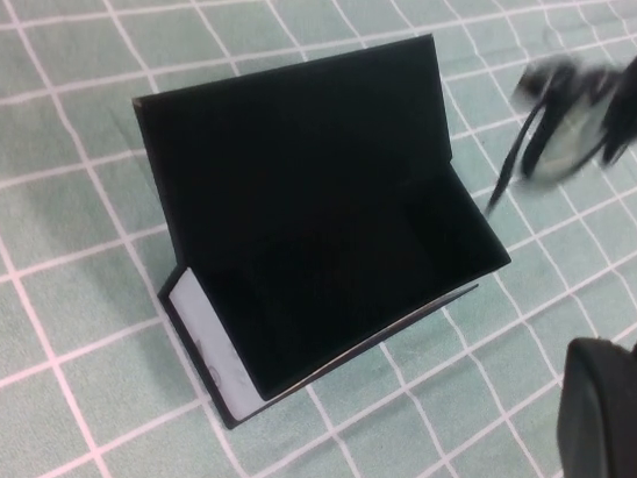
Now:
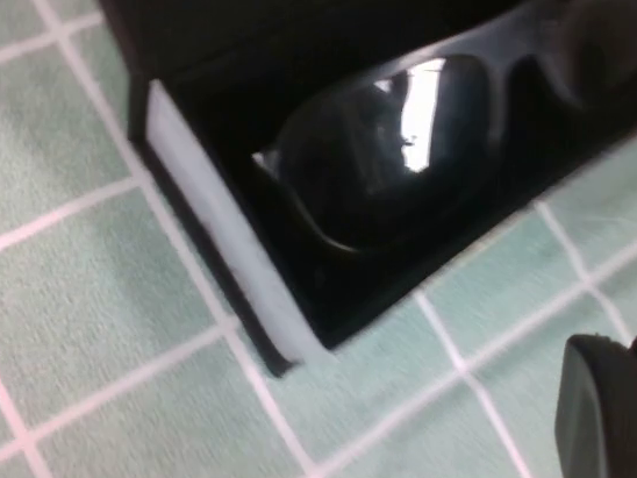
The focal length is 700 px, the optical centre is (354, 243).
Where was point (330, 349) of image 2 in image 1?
[264, 400]
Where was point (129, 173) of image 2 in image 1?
[157, 315]
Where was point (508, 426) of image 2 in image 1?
[356, 465]
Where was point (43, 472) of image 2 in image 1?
[105, 469]
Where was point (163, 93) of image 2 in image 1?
[191, 274]
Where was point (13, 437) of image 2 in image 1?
[89, 451]
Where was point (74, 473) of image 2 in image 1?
[121, 471]
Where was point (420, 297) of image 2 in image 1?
[310, 390]
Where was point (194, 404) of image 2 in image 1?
[185, 439]
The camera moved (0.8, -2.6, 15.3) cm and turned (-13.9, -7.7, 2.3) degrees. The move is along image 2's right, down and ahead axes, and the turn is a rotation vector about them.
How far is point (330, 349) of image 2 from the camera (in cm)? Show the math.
Match in image 1: (264, 400)
Lens distortion: small
Corrected for the turn = (264, 400) rotated by (13.9, 7.7, -2.3) degrees = (363, 228)
Disparity in y = 228 − 349 = -121 px
Pixels from centre = 228 − 243 = -15 px
Depth = (focal length × move down − pixels from centre × move ahead) ÷ disparity = (700 × (-2.6) − (-15) × 15.3) ÷ (-121) = (-1820 − (-229.5)) ÷ (-121) = -1590.5 ÷ (-121) = 13.1 cm
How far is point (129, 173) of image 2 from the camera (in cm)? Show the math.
Match in image 1: (157, 315)
Lens distortion: small
Corrected for the turn = (157, 315) rotated by (13.9, 7.7, -2.3) degrees = (255, 150)
Disparity in x = 255 − 129 = 126 px
Pixels from centre = 255 − 354 = -99 px
Depth = (focal length × move right − pixels from centre × move ahead) ÷ disparity = (700 × 0.8 − (-99) × 15.3) ÷ 126 = (560 − (-1514.7)) ÷ 126 = 2074.7 ÷ 126 = 16.5 cm
